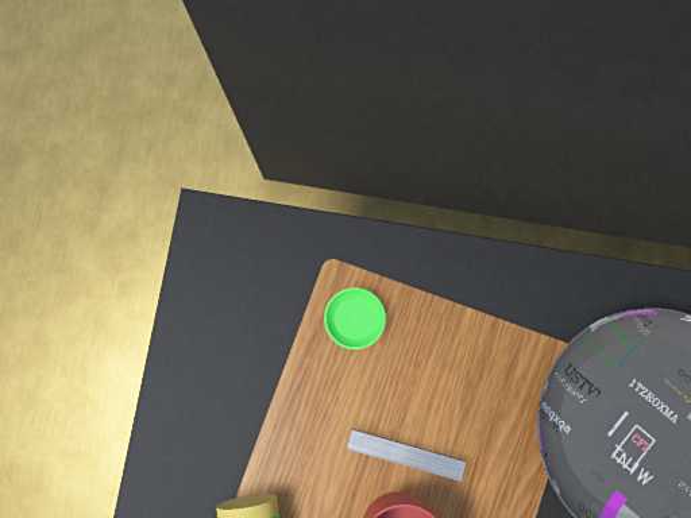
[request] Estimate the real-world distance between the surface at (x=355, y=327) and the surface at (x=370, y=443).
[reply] 12.4 cm
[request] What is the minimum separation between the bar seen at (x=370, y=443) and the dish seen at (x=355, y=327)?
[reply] 8.5 cm
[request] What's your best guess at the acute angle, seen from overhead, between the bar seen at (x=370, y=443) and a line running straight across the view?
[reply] 16 deg
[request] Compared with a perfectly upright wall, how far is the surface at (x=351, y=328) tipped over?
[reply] 90 deg
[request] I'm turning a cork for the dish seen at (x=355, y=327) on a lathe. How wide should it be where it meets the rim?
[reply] 6.1 cm
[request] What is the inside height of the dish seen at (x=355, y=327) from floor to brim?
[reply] 1.0 cm
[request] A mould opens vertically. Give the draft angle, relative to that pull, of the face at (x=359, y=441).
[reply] 89 deg
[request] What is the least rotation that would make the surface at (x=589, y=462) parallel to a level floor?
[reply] 0 deg
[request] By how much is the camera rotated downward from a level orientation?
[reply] 82 deg
